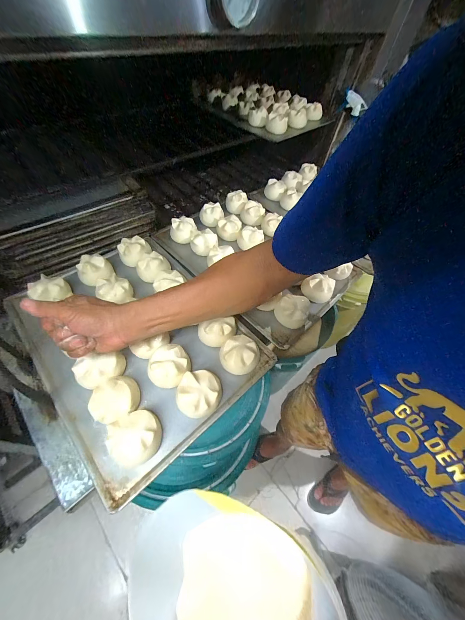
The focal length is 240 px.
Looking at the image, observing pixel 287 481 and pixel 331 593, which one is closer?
pixel 331 593

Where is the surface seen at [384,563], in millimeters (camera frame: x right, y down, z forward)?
(543, 906, 856)

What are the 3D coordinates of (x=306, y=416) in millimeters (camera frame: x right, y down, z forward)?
(163, 236, 529)

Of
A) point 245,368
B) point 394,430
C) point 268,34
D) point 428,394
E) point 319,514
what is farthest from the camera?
point 319,514

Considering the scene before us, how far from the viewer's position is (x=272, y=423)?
3.693 ft

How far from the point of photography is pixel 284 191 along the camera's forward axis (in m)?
0.752

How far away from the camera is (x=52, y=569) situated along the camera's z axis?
1.016 m

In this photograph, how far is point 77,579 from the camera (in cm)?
102.6

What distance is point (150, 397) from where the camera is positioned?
40.3 centimetres

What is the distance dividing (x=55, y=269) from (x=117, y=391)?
0.363 metres

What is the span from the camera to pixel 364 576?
2.337 feet

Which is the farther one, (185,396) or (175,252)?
(175,252)

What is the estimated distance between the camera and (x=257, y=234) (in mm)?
591

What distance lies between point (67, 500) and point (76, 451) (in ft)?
0.186

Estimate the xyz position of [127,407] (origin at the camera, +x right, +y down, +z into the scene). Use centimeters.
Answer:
(-15.8, 14.6, 35.9)

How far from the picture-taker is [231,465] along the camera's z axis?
600mm

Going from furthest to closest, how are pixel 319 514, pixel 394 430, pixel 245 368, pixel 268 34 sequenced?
pixel 319 514
pixel 268 34
pixel 245 368
pixel 394 430

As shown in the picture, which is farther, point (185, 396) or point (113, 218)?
point (113, 218)

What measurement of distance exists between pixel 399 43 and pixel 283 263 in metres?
1.014

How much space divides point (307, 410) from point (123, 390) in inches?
14.86

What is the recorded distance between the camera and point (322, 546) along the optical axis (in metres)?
0.902

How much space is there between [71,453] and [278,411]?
0.959 meters

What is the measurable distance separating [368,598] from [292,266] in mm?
969
